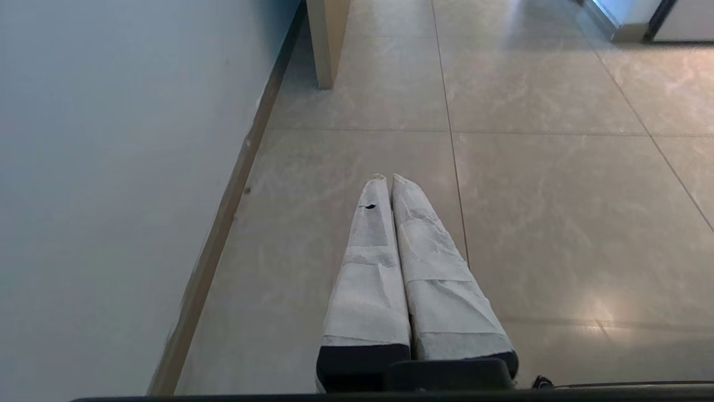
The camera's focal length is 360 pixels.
How far does the camera sit from pixel (421, 43), in mm? Use a full sentence.

The camera depth at pixel (421, 43) is 1504 millimetres.

Estimate the camera's range to pixel (516, 89). (in mm) Use a full sentence.

The camera is separated from pixel (516, 89) by 1285 millimetres.

Depth of pixel (333, 67) from the viewer, in mm? Use a full sentence.

The camera is separated from pixel (333, 67) by 1311 millimetres.

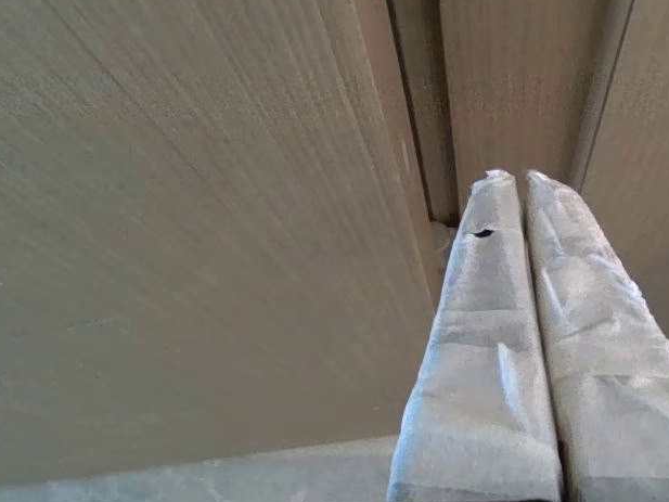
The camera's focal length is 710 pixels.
How far does the camera sit from pixel (299, 500), in mm? Use a full sentence.

The camera depth at pixel (299, 500) is 703 millimetres.

Estimate the camera's range to pixel (228, 437). (in mm) Use a full sentence.

The camera is separated from pixel (228, 437) by 621 millimetres.

Depth of pixel (553, 1) from the viewer, in mm? Use a full sentence.

The camera is separated from pixel (553, 1) by 223 millimetres.

